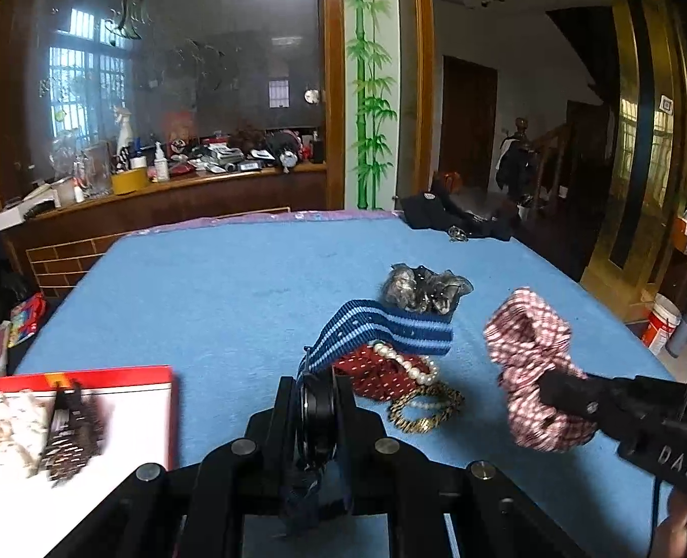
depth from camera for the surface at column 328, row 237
Depth: 22.3 in.
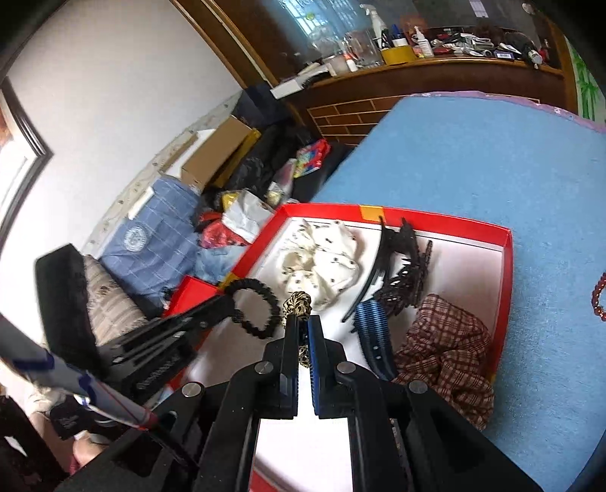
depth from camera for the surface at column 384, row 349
Depth: 4.8 in.
